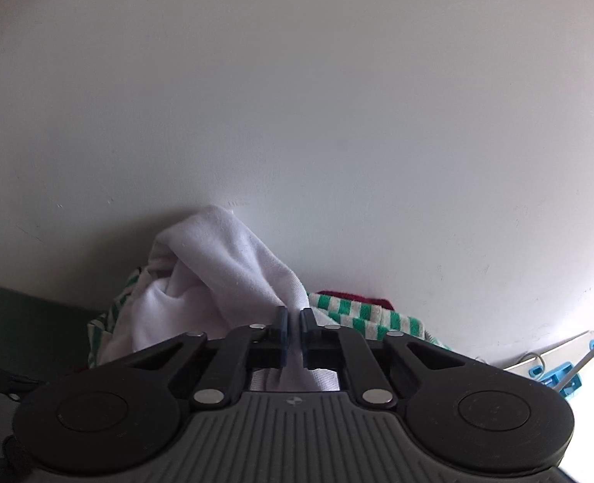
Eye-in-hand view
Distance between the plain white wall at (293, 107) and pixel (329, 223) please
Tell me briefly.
Measured point to point, the plain white wall at (293, 107) and pixel (329, 223) are 12.4 cm apart.

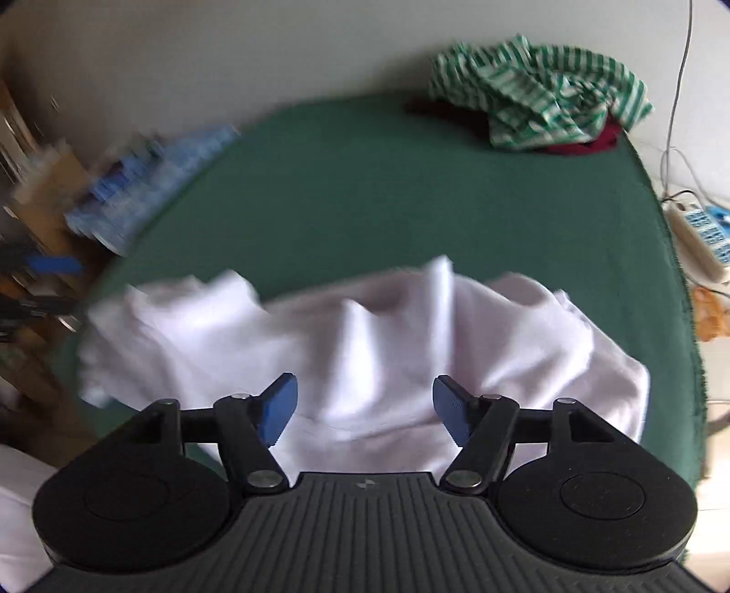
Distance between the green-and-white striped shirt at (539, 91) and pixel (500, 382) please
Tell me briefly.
Measured point to point, the green-and-white striped shirt at (539, 91) and pixel (500, 382) are 38.7 cm apart.

